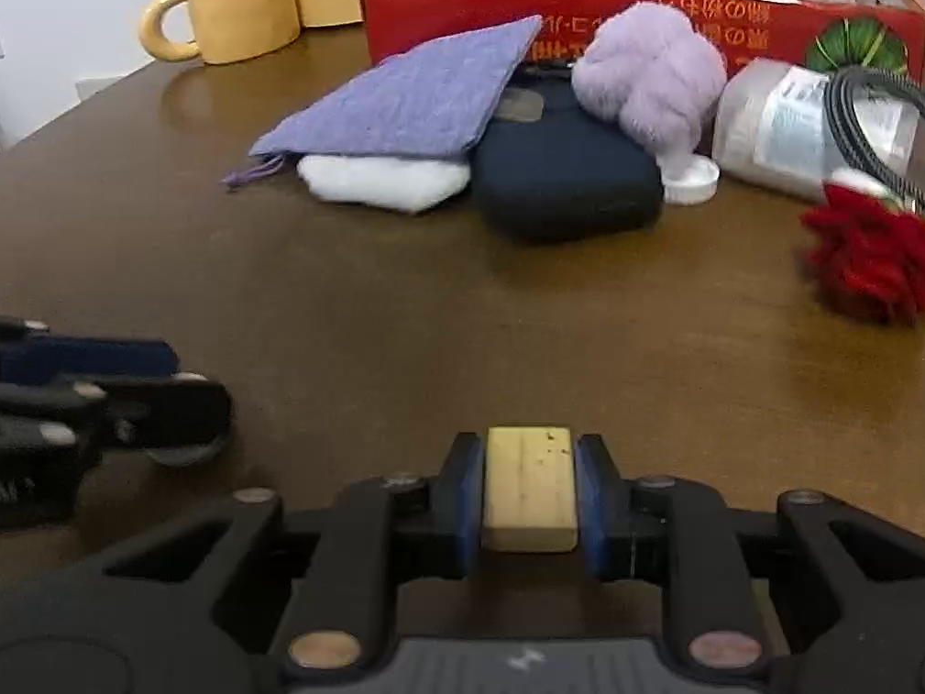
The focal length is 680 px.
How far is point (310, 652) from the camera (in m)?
0.055
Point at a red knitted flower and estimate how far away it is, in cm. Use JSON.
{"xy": [880, 261], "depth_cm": 19.1}
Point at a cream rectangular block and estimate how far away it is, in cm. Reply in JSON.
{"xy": [529, 486], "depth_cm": 12.3}
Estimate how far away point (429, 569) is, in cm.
9.1
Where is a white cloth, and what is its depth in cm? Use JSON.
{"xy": [380, 181], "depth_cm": 28.1}
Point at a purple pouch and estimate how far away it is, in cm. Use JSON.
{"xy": [417, 101], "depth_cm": 29.9}
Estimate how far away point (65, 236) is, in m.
0.299
